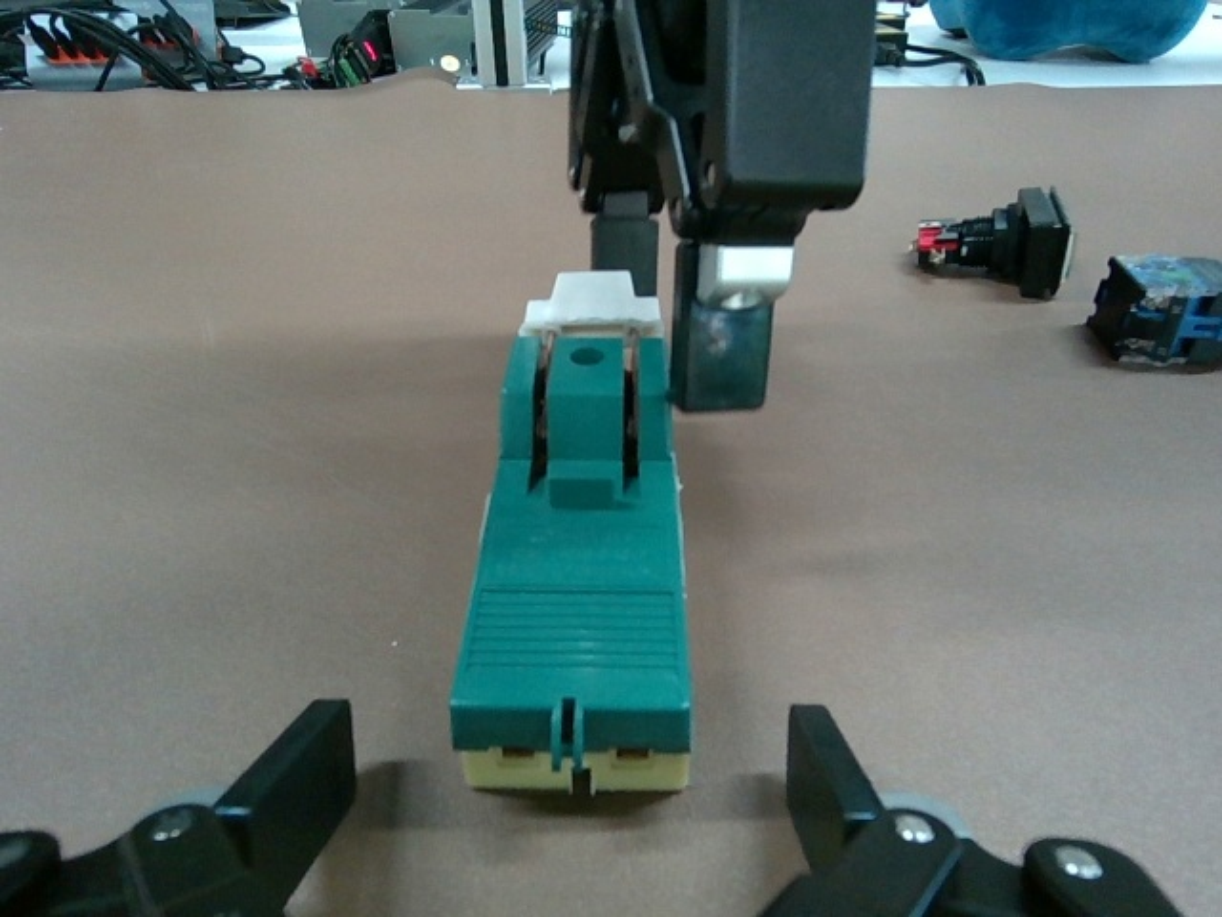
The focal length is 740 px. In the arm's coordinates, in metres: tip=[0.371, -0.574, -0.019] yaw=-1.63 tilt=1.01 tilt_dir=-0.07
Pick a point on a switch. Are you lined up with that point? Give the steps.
Switch: at (571, 593)
Spot straight below the gripper: (570, 746)
Gap right in the picture ≈ 0.000 m
Gap up in the picture ≈ 0.010 m
Picture right, in the arm's axes = (cos(yaw), sin(yaw)) = (cos(-1.63), sin(-1.63)) = (-0.059, -0.998)
Picture up, in the arm's axes = (-sin(yaw), cos(yaw)) = (0.998, -0.059)
Move = gap right × picture right + gap up × picture up = 0.000 × (-0.059, -0.998) + 0.010 × (0.998, -0.059) = (0.010, -0.001) m
New position = tip + move = (0.371, -0.574) + (0.010, -0.001) = (0.381, -0.575) m
Distance to move = √(0.010² + (-0.001)²) = 0.010 m
Lined up (within 0.02 m)? 0.010 < 0.02, so yes
